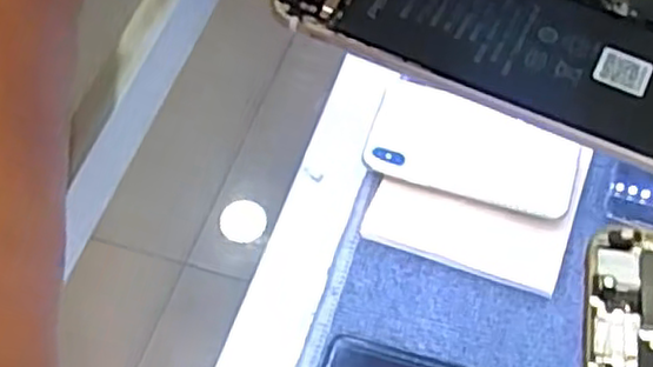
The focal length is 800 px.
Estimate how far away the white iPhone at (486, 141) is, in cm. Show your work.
Edges: (372, 121), (576, 182)
Actual size ≈ 14.4 cm
Size in pixels = √((576 − 372)² + (182 − 121)²) = 213 px
Distance = focal length × actual size / size in pixels = 800 × 14.4 / 213 = 54.1 cm
